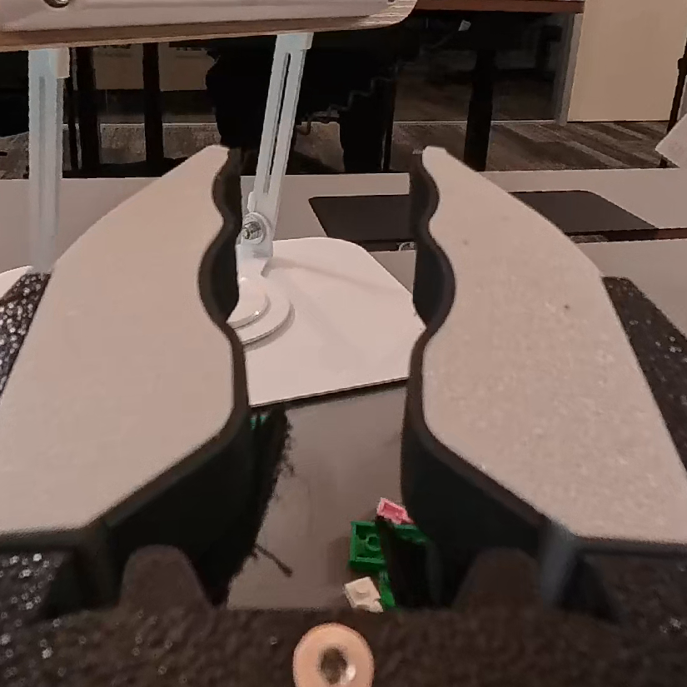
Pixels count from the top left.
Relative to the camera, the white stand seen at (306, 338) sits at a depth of 336 mm.
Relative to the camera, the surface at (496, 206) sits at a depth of 106 mm.
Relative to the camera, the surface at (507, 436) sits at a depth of 76 mm.
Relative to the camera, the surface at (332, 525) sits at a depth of 243 mm.
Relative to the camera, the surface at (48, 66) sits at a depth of 234 mm.
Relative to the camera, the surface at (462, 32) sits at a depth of 1606 mm.
